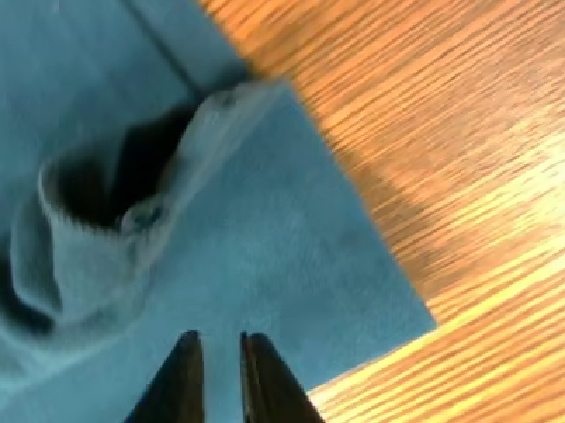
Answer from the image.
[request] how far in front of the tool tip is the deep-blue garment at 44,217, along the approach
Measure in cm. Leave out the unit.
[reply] 7.0
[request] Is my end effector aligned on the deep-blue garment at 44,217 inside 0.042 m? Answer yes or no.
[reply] No.
